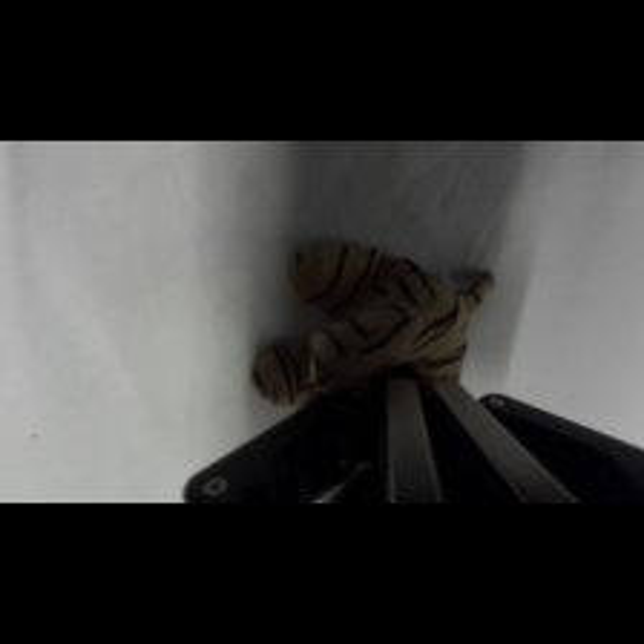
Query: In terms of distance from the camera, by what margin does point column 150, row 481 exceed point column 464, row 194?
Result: 3 centimeters
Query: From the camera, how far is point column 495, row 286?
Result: 17 centimeters
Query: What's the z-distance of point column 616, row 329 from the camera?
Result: 18 centimeters
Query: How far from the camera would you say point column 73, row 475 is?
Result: 18 centimeters
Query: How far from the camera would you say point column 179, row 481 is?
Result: 19 centimeters
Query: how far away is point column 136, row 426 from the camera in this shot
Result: 18 centimeters
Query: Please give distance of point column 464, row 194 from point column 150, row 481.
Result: 21 centimeters
